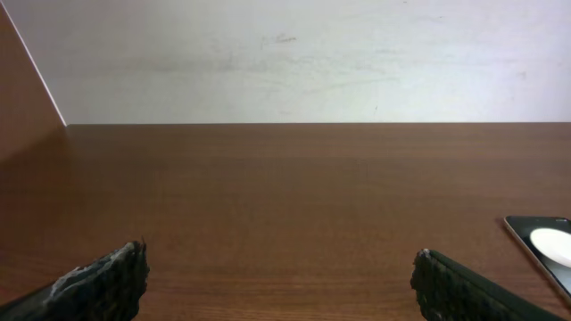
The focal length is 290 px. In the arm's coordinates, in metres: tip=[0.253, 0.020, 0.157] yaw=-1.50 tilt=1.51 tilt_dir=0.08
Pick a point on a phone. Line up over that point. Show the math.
Phone: at (522, 226)
Where the gripper would land: below the picture
Offset right in the picture ≈ 0.268 m
Offset up in the picture ≈ 0.190 m
Picture right, in the arm's axes = (cos(yaw), sin(yaw)) = (cos(-1.50), sin(-1.50)) = (0.071, -0.997)
Picture up, in the arm's axes = (-sin(yaw), cos(yaw)) = (0.997, 0.071)
Move = offset right × picture right + offset up × picture up = 0.268 × (0.071, -0.997) + 0.190 × (0.997, 0.071) = (0.208, -0.254) m
Goal = tip + move = (0.253, 0.020) + (0.208, -0.254) = (0.461, -0.234) m
Distance to move = √(0.208² + (-0.254)²) = 0.328 m
Already lined up (within 0.02 m)? 0.328 ≥ 0.02, so no
